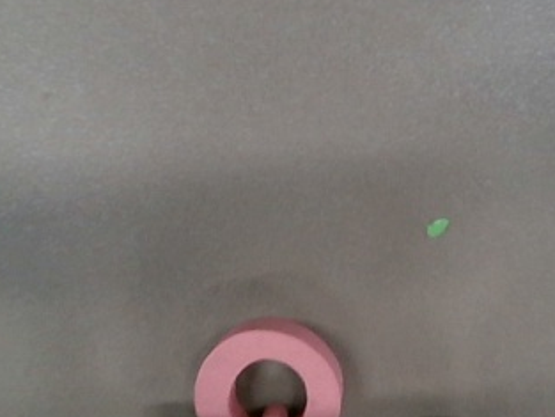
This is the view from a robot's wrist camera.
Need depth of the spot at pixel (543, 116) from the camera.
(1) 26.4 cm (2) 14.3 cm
(2)
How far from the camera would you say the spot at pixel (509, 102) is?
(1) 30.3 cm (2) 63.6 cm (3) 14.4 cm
(3)
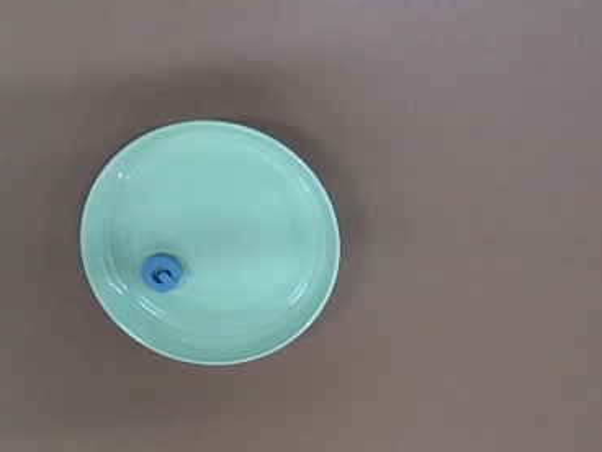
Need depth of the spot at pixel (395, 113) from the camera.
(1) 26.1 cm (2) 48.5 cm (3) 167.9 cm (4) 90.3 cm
(2)
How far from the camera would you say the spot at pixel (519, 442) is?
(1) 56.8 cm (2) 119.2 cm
(1)
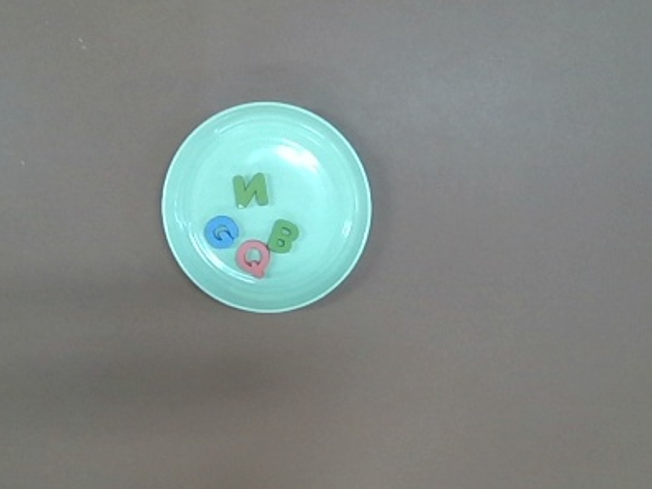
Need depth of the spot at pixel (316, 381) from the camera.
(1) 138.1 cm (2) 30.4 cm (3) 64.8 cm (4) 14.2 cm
(3)
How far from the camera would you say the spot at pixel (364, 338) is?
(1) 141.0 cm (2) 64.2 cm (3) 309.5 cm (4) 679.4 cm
(2)
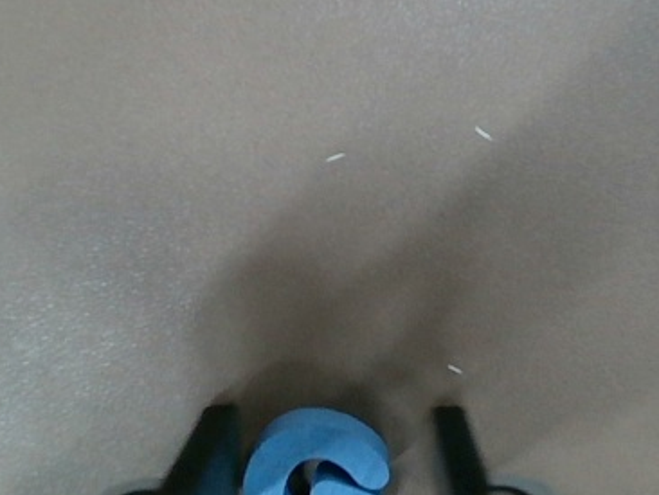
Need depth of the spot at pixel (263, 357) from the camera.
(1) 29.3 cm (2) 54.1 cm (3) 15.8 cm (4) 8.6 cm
(3)
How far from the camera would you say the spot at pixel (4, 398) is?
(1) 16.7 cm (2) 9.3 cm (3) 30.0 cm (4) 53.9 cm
(1)
